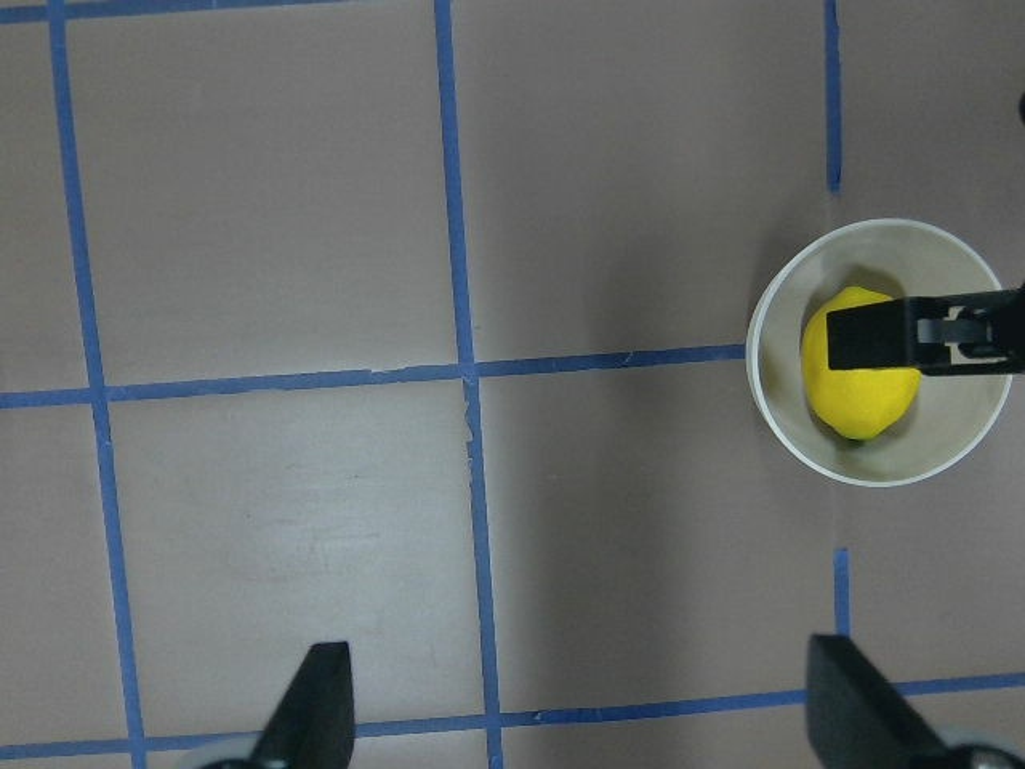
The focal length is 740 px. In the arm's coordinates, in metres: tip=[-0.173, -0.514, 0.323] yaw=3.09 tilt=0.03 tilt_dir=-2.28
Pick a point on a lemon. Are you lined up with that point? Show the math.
Lemon: pixel (859, 401)
Where the gripper would land: (528, 432)
Gap right in the picture ≈ 0.194 m
Gap up in the picture ≈ 0.024 m
Picture right, in the arm's axes = (cos(yaw), sin(yaw)) = (cos(3.09), sin(3.09)) = (-0.999, 0.052)
Picture up, in the arm's axes = (-sin(yaw), cos(yaw)) = (-0.052, -0.999)
Move = gap right × picture right + gap up × picture up = 0.194 × (-0.999, 0.052) + 0.024 × (-0.052, -0.999) = (-0.195, -0.014) m
Target = tip + move = (-0.173, -0.514) + (-0.195, -0.014) = (-0.368, -0.528) m
Length of the move = √((-0.195)² + (-0.014)²) = 0.196 m
Lined up (within 0.02 m)? 0.196 ≥ 0.02, so no
